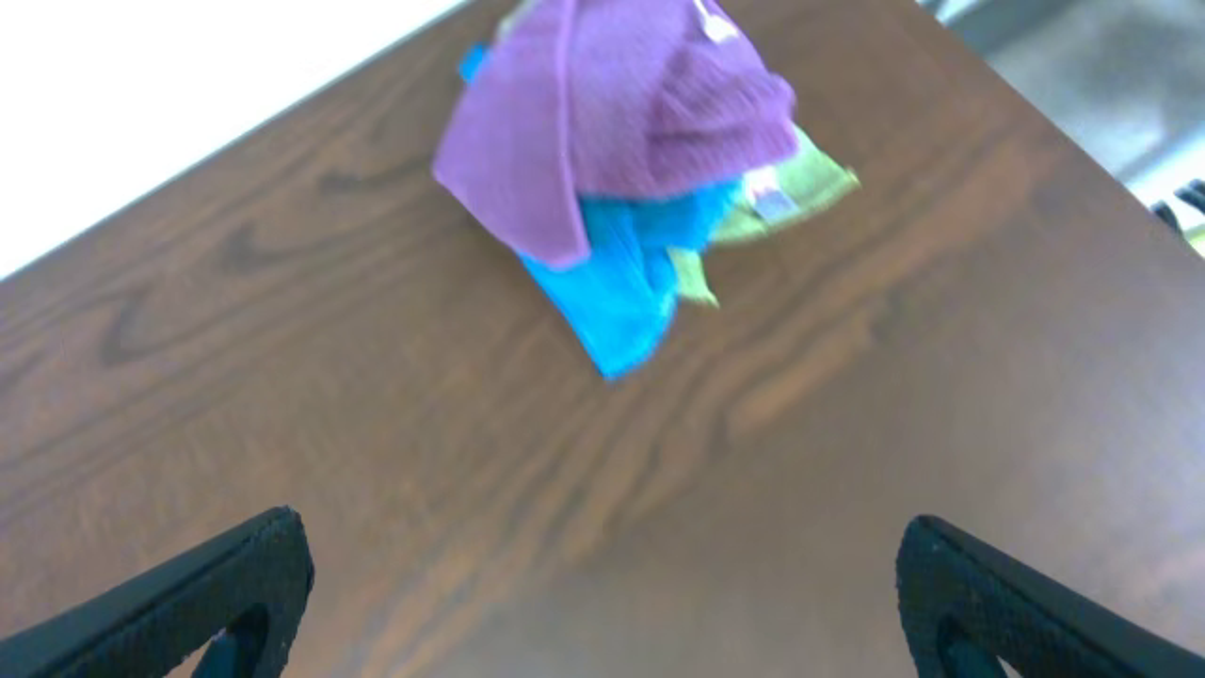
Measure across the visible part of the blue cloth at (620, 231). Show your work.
Real size: about 6.8 cm
Edge pixels: (581, 196), (676, 282)
Size in the image = sqrt((676 - 581)^2 + (282 - 196)^2) = 128 px
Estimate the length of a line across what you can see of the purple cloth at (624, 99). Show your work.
Real size: about 19.6 cm
Edge pixels: (448, 189), (744, 38)
Size in the image = sqrt((744 - 448)^2 + (189 - 38)^2) = 332 px
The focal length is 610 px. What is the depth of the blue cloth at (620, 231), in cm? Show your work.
Distance = focal length * real size / size in the image = 610 * 6.8 / 128 = 32.4 cm
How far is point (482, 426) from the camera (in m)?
0.341
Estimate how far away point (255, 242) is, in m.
0.386
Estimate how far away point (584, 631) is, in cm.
30.8
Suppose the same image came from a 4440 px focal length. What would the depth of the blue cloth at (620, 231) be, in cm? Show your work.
Distance = focal length * real size / size in the image = 4440 * 6.8 / 128 = 235.9 cm
